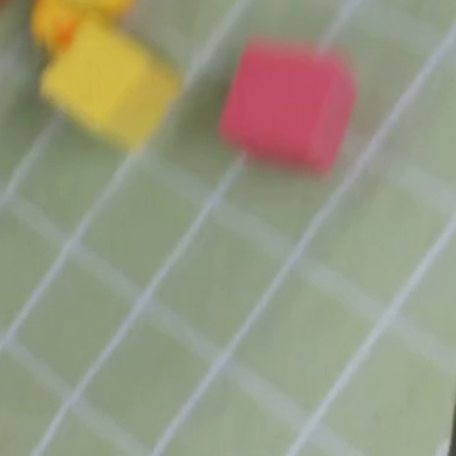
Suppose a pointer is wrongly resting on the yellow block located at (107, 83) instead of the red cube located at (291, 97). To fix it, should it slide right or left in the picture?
right

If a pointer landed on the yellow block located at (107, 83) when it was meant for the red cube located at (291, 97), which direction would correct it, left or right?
right

